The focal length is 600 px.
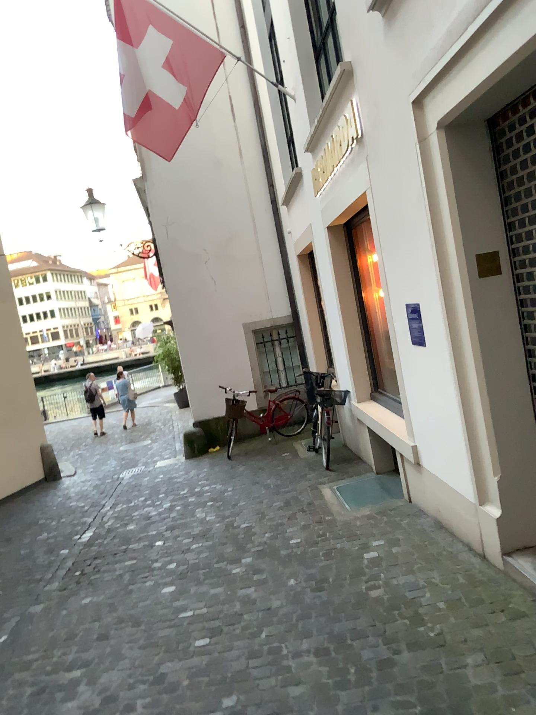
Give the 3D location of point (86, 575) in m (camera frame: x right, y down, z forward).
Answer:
(-1.46, 1.82, 4.83)

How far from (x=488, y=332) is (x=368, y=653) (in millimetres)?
1671

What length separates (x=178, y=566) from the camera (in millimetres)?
4555

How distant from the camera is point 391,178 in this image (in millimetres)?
3729

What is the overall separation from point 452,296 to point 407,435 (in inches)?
64.2

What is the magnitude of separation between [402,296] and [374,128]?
1117 millimetres

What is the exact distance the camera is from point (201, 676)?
2.87 meters

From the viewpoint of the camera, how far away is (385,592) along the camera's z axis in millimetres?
3279

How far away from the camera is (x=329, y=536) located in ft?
14.6

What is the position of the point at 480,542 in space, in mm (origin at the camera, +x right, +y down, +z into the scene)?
(1205, 1085, 3371)

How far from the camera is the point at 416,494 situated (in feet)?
15.1

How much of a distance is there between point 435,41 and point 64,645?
3838 mm

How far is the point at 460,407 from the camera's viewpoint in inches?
131

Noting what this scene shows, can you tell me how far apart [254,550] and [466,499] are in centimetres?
175

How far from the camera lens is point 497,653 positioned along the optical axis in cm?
247

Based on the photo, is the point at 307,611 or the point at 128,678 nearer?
the point at 128,678

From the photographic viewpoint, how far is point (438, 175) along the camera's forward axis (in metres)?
3.10

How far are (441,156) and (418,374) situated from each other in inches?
60.1

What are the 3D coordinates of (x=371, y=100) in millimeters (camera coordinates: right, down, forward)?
(681, -1622, 3889)
